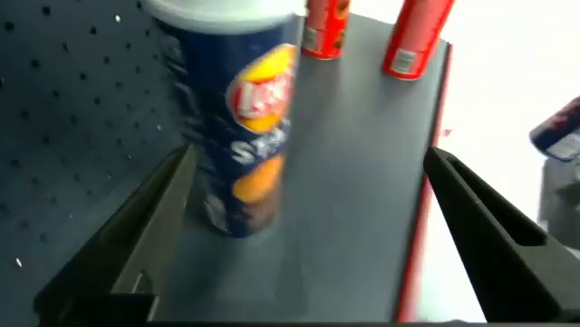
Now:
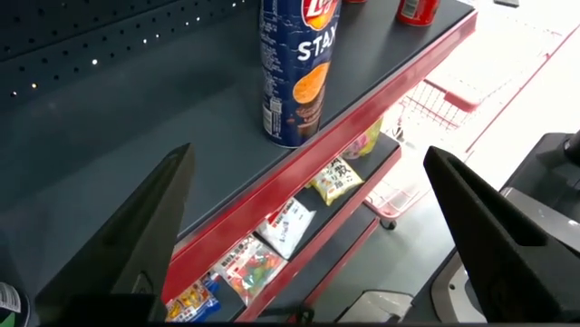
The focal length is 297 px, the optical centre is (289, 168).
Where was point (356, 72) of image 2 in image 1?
[385, 179]
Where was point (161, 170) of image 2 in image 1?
on the gripper
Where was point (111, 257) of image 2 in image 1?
on the gripper
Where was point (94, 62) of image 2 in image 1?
out of view
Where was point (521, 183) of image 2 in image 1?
[562, 237]
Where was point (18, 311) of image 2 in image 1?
out of view
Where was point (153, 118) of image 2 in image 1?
out of view
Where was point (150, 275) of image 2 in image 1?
on the gripper
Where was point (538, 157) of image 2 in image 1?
[559, 197]
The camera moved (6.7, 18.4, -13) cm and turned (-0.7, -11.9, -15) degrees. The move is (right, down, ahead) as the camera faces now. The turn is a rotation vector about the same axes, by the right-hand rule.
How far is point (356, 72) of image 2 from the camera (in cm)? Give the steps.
Match in image 1: (385, 179)
Lens distortion: small
Without the rotation = (385, 179) rotated by (0.7, 11.9, 15) degrees = (452, 212)
Shift in y = 212 - 72 = 140 px
Pixels from centre = 212 - 168 = 44 px
Depth = (focal length × move down - pixels from centre × move ahead) / shift = (297 × 18.4 - 44 × (-13)) / 140 = (5464.8 - (-572)) / 140 = 6036.8 / 140 = 43.1 cm
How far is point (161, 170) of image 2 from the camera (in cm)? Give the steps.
Match in image 1: it moves with the camera, so can't triangulate
Depth by eye ≈ 10.4 cm
